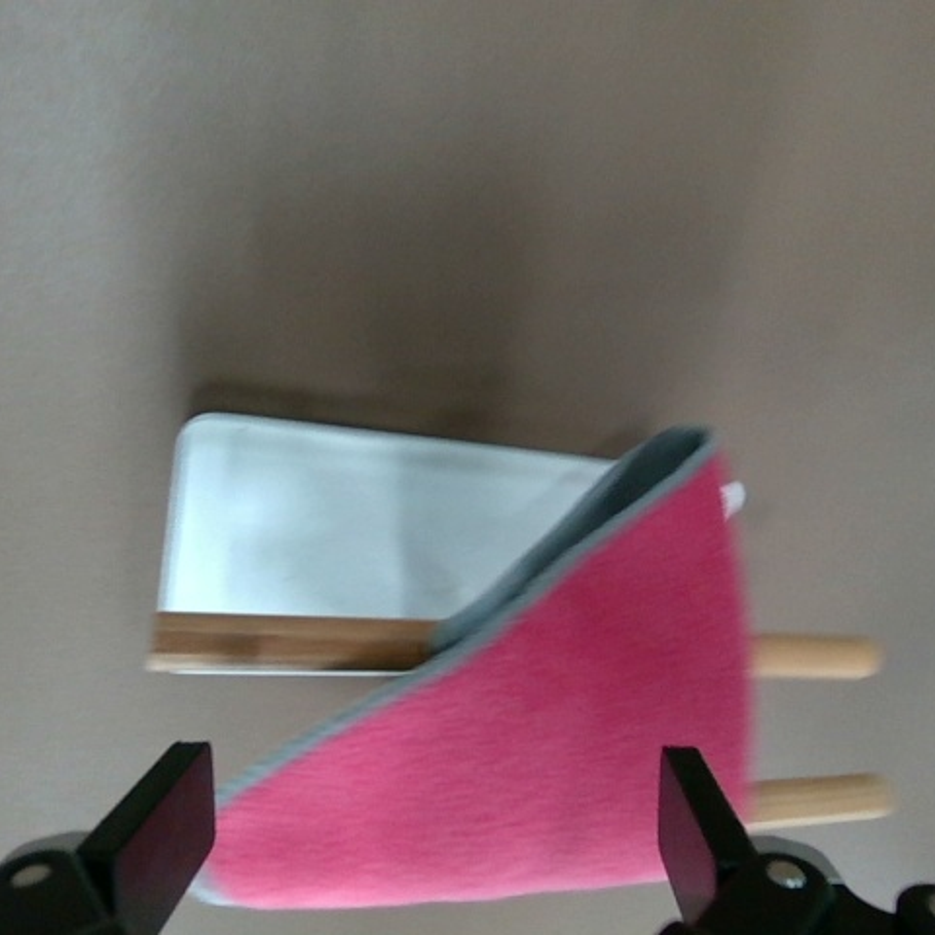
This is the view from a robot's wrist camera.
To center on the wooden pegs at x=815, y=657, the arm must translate right.
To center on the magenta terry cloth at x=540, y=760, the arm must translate right.
